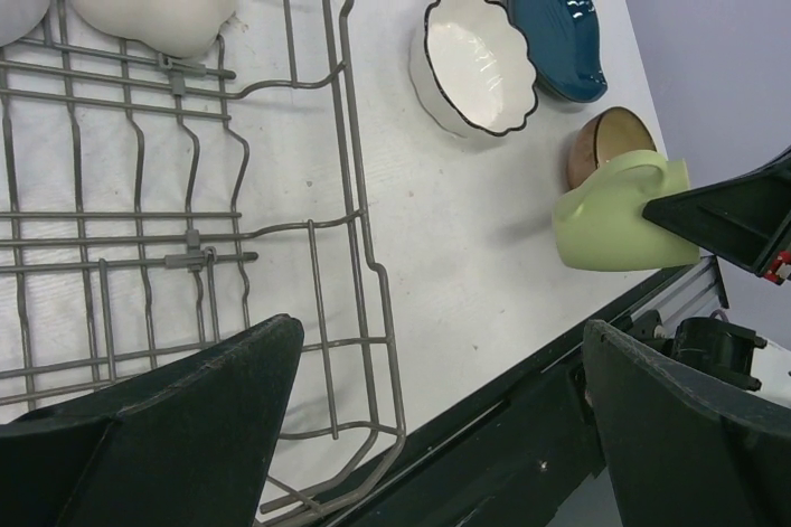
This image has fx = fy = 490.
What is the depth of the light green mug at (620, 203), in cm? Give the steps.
Physical size: about 8.5 cm
Endpoints: (614, 158), (630, 270)
Size in pixels = sqrt((630 - 614)^2 + (270 - 158)^2) = 113 px
Depth = focal length * physical size / size in pixels = 490 * 8.5 / 113 = 36.9 cm
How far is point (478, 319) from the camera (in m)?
0.469
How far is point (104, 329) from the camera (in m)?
0.286
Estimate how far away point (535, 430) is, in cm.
50.1
